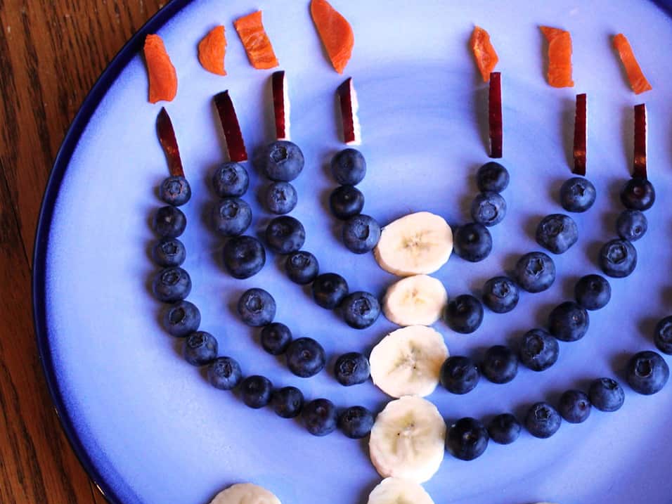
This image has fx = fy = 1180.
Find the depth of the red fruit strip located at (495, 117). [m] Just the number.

0.433

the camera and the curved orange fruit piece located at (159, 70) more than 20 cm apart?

yes

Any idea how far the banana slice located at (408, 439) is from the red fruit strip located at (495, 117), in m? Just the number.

0.121

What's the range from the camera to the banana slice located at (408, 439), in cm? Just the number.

41.4

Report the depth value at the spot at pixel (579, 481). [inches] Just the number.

16.4

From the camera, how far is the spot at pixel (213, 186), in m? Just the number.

0.433

